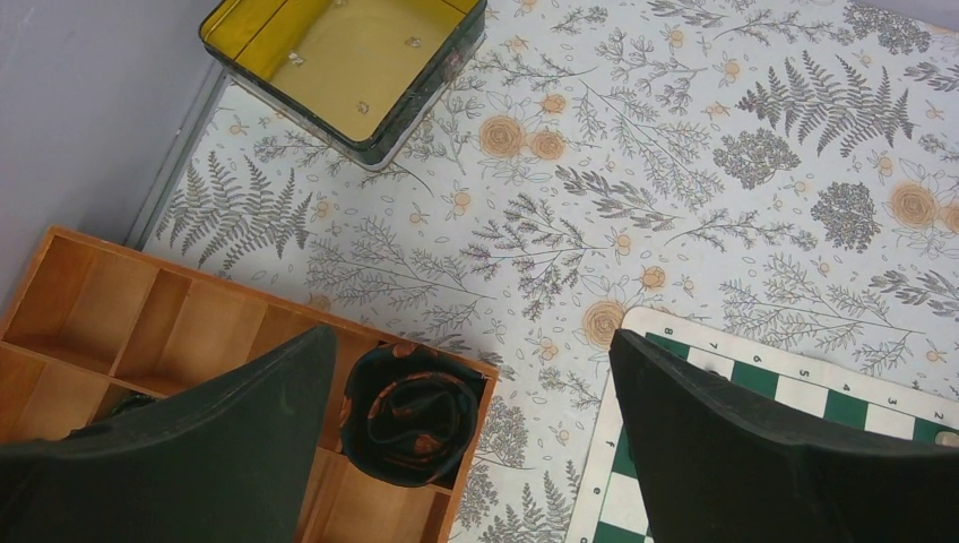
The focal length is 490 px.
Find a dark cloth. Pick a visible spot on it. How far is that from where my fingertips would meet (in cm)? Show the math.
Where the fingertips would meet: at (474, 338), depth: about 14.9 cm
Dark cloth: at (407, 413), depth: about 32.8 cm
Ahead = object depth - fingertip depth = 32.8 - 14.9 = 17.9 cm
Right of the fingertips: about -4.8 cm
Down from the fingertips: about 7.3 cm
Distance = sqrt(ahead^2 + right^2 + down^2) = sqrt(17.9^2 + (-4.8)^2 + 7.3^2) = 19.9 cm
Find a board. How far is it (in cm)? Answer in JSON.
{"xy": [850, 398], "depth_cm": 38.1}
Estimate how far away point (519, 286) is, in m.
0.396
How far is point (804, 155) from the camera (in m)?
0.420
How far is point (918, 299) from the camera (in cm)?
39.9
